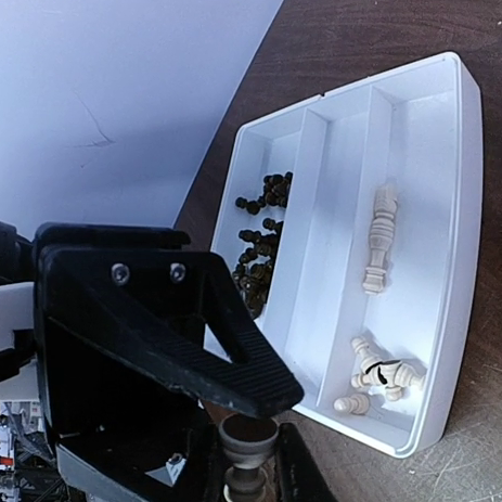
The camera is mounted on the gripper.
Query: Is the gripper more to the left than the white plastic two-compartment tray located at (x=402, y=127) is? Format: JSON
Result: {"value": true}
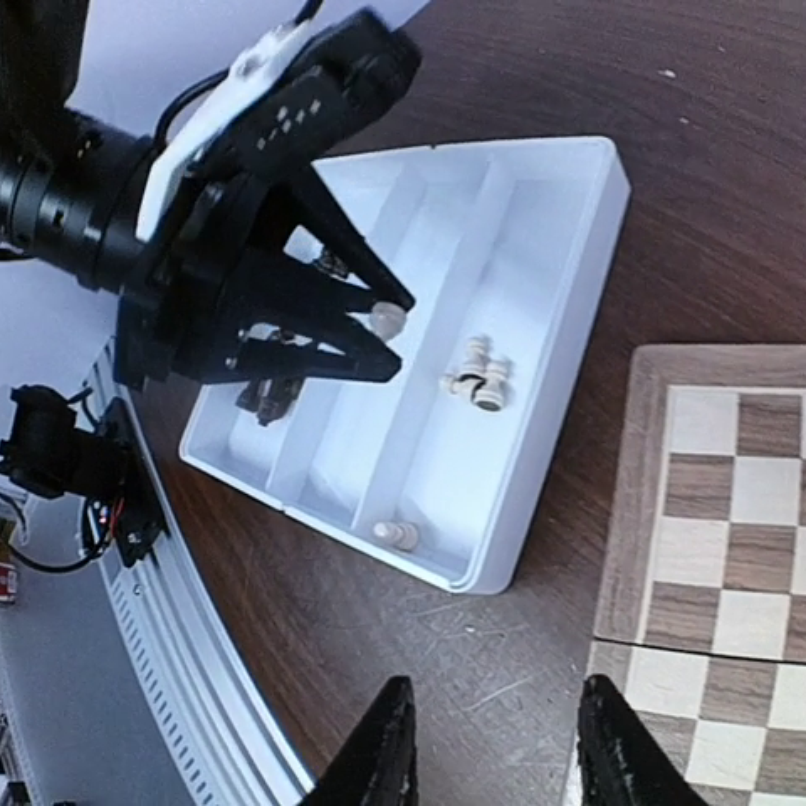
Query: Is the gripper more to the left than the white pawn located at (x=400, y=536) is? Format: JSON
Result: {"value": false}
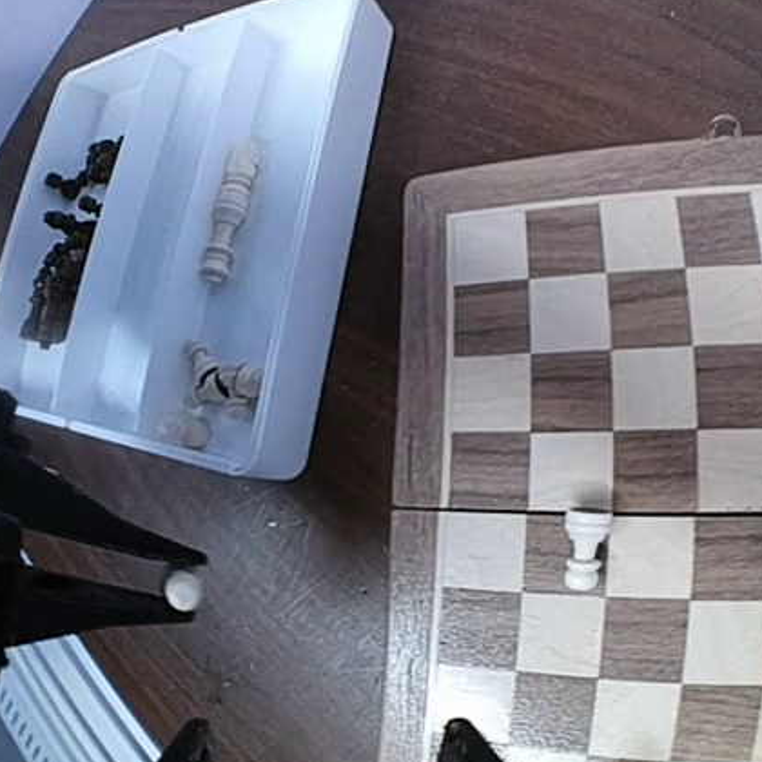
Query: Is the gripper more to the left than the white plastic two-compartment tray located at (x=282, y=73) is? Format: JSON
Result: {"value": false}
